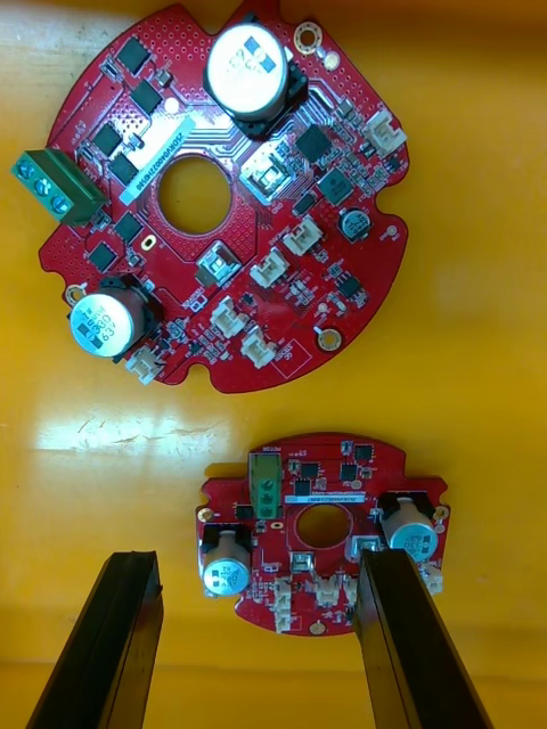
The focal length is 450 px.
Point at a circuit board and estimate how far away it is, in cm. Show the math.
Location: (293, 567)
Edges: (198, 542), (447, 526)
Size in the image = sqrt((447 - 198)^2 + (542 - 526)^2) = 250 px
Actual size ≈ 9.2 cm
Depth = focal length * actual size / size in the image = 450 * 9.2 / 250 = 16.6 cm
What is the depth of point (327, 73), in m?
0.10
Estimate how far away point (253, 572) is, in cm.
16.9
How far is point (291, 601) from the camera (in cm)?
17.4
